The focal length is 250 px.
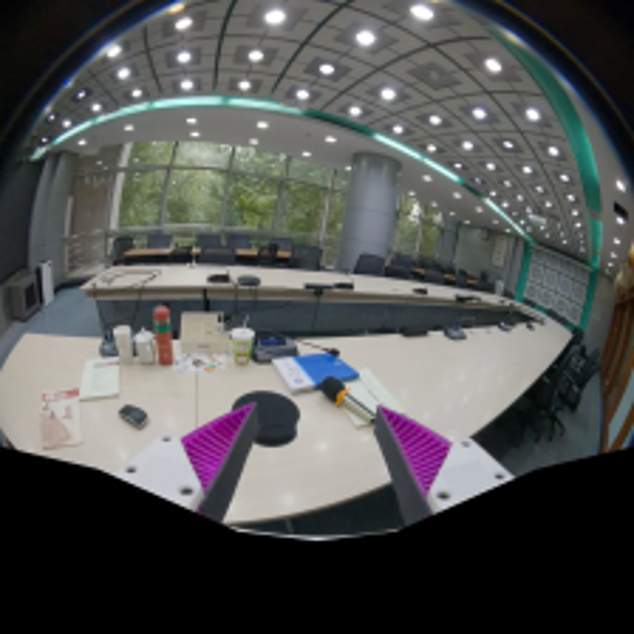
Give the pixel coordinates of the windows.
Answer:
[227, 199]

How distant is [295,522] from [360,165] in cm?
518.2

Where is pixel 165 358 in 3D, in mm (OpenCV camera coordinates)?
(-578, 159, 807)

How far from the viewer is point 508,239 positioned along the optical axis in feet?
22.622

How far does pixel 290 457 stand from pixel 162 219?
561.9 centimetres

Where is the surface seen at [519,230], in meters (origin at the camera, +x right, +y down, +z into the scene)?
(6.812, -2.884, 5.785)

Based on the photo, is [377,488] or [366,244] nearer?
[377,488]

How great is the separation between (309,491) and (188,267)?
2.537 m

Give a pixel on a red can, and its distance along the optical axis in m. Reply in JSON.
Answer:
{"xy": [165, 321], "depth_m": 0.773}

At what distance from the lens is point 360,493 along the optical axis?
1.581ft

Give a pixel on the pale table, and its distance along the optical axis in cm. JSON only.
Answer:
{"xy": [468, 383], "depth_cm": 103.5}

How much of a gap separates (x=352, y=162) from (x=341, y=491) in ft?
17.433

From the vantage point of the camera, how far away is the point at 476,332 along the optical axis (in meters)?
1.871

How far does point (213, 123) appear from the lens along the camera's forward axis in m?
2.841

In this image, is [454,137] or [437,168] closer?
[454,137]

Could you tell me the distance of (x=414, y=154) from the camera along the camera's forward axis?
3517mm

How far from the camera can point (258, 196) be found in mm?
5201

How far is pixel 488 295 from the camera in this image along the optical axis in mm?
4497

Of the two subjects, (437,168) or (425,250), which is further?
(425,250)

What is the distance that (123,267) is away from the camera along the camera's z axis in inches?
83.20
